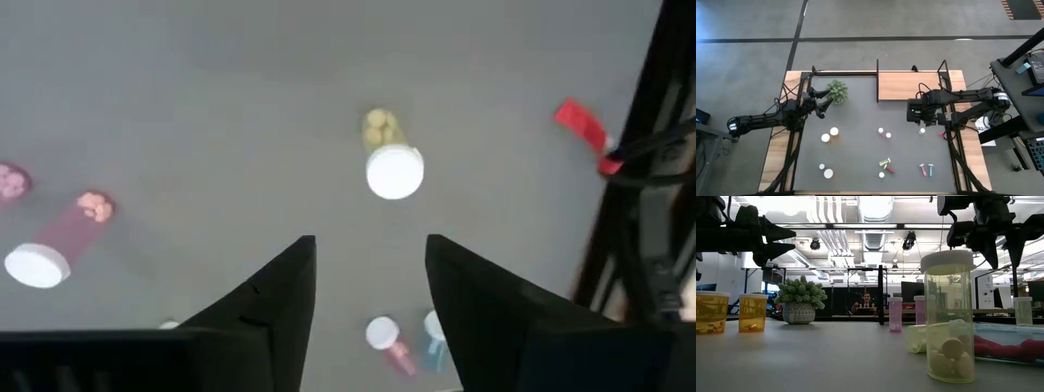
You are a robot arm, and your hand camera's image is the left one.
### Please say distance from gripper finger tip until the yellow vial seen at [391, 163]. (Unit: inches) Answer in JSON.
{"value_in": 2.3}

